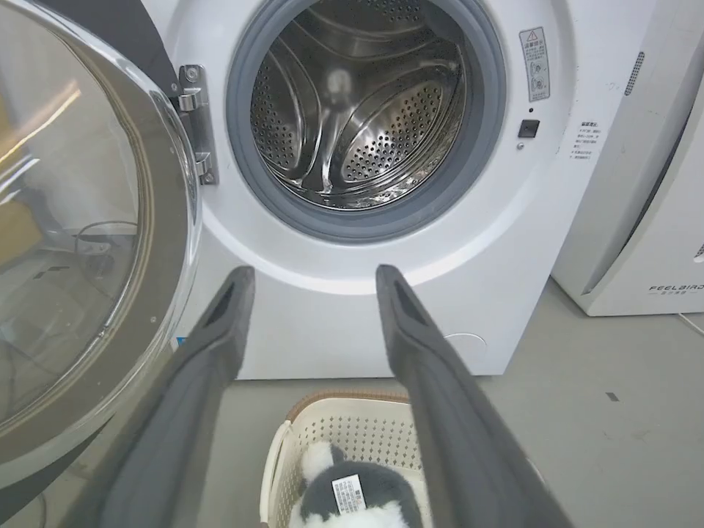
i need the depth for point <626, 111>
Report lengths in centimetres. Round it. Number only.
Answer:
74
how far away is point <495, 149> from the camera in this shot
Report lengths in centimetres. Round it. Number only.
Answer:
48
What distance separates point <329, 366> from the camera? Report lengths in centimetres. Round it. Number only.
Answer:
65
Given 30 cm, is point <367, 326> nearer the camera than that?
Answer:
nope
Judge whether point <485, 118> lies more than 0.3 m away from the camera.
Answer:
yep
